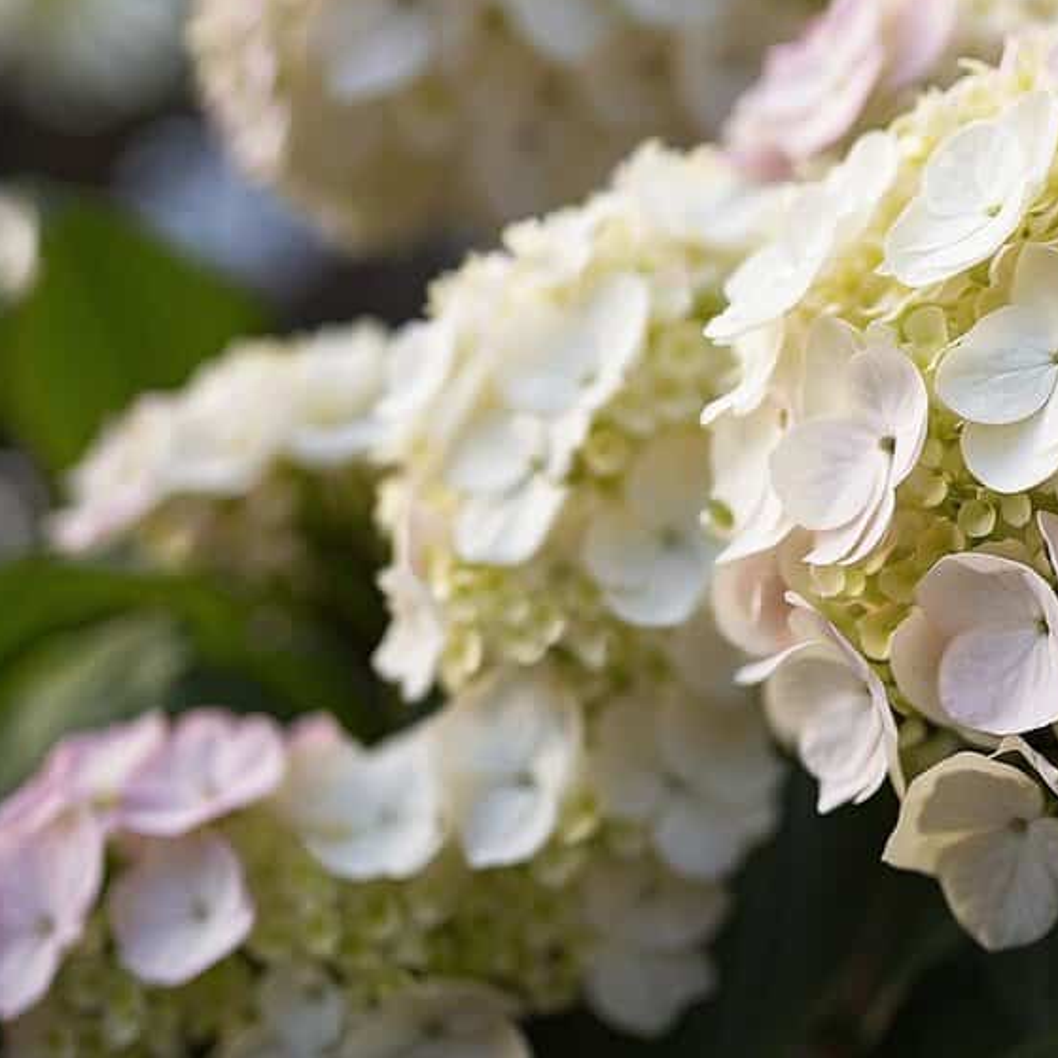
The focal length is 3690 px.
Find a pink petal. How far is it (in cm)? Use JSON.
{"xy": [203, 773], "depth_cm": 50.3}
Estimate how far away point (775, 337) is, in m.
0.447
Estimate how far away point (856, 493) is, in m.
0.424
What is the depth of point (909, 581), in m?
0.427
